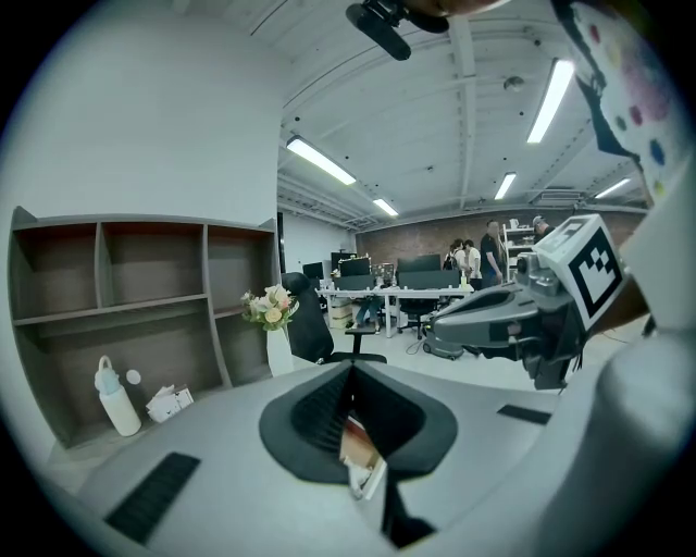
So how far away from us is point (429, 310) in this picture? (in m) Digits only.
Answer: 2.32
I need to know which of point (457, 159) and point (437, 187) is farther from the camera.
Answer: point (437, 187)
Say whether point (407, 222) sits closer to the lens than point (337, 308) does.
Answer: no
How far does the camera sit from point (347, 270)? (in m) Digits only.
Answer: 2.89
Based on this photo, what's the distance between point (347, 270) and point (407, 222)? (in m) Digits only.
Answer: 3.12
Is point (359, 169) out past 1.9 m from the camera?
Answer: yes
